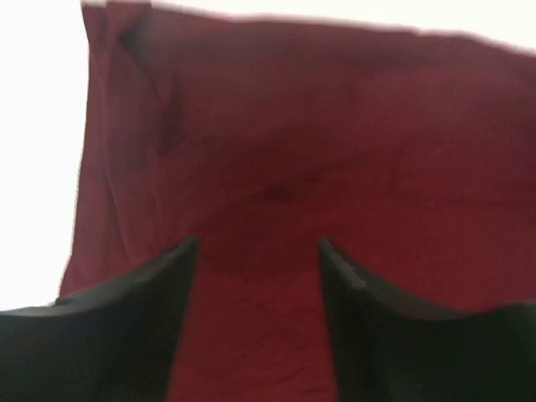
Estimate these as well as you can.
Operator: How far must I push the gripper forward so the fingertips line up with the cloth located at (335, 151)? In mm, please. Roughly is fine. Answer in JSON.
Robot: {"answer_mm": 70}
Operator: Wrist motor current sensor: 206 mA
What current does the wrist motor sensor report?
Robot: 206 mA
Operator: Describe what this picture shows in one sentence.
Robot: A dark red cloth lies on a white surface, with two dark gripper fingers reaching in from the bottom of the view.
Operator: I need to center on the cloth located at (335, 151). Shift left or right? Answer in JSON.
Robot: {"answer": "right"}
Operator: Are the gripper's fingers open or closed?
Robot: The gripper's fingers are open, with a gap between them.
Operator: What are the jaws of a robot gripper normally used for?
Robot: They are used for grasping and holding objects.
